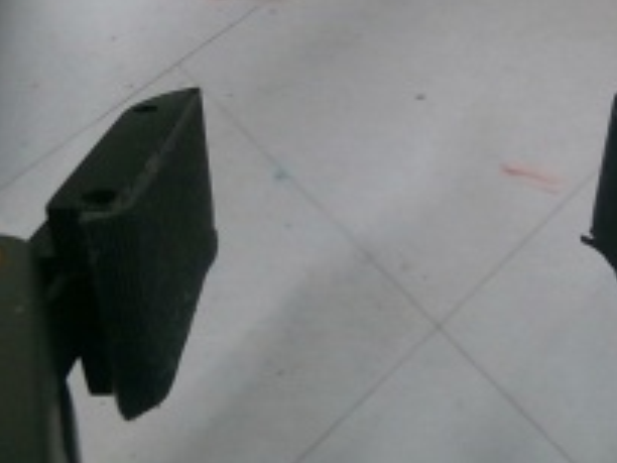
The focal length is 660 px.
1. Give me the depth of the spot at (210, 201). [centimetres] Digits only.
11.4
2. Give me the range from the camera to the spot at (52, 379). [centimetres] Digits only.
6.6
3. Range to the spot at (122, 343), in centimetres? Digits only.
8.5
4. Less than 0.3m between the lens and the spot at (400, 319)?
yep
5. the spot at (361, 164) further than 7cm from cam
yep
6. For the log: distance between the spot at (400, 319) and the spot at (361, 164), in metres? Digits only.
0.038
